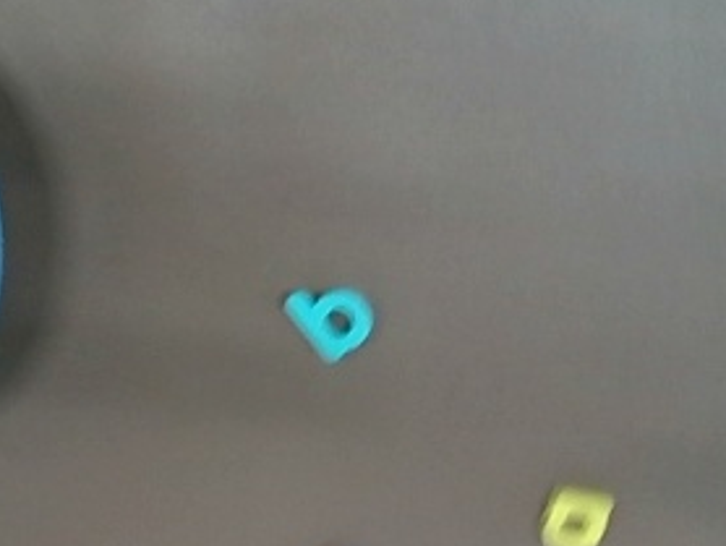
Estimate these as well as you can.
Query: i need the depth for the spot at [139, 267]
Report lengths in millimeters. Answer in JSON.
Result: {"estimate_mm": 395}
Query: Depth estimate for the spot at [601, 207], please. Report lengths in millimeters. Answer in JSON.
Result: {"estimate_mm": 398}
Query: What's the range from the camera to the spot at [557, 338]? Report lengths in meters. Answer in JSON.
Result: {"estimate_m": 0.410}
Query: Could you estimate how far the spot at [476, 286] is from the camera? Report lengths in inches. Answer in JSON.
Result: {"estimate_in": 15.9}
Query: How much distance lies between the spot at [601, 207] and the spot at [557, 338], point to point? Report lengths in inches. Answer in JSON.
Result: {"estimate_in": 2.1}
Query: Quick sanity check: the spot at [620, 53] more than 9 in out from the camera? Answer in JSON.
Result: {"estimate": true}
